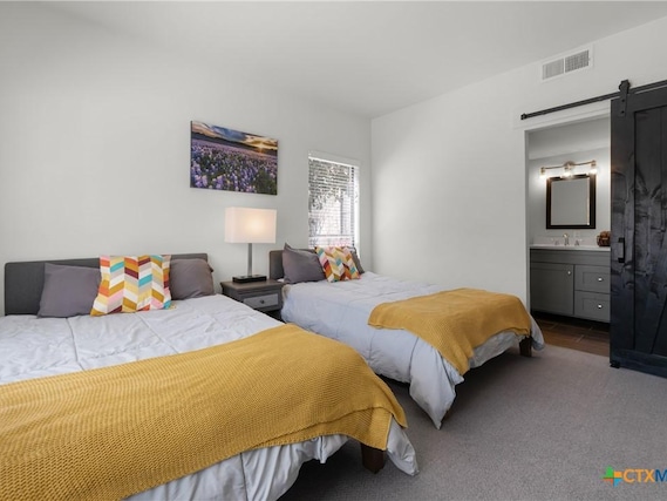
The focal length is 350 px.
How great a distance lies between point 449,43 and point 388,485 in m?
3.33

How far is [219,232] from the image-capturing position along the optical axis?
134 inches

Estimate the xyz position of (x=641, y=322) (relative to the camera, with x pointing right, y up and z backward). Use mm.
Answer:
(2429, -564, -2780)

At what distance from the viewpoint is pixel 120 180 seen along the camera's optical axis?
2797mm

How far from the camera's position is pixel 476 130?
3.89 m

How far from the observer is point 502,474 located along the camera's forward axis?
64.3 inches

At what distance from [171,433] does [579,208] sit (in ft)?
18.6

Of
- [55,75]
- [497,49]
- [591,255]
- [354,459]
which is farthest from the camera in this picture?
[591,255]

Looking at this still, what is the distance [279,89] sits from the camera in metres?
3.86

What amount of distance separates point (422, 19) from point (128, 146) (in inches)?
101

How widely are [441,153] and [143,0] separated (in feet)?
10.6

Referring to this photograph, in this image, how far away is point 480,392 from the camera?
8.09 feet

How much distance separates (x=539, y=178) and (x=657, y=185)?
275cm

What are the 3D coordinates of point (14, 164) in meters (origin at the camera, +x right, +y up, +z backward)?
(-2.21, 0.59, -2.36)

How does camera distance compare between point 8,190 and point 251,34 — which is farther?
point 251,34

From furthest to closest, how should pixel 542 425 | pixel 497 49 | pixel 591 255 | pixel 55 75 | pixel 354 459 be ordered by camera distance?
pixel 591 255 → pixel 497 49 → pixel 55 75 → pixel 542 425 → pixel 354 459

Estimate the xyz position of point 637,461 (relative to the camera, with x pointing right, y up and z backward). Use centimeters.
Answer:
(149, -104, -173)

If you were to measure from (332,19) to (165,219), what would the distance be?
215 centimetres

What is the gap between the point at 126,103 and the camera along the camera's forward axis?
2.82m

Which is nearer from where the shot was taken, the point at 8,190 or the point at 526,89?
the point at 8,190

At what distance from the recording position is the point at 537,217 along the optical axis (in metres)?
5.32

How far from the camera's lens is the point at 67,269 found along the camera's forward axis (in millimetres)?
2326

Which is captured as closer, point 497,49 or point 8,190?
point 8,190
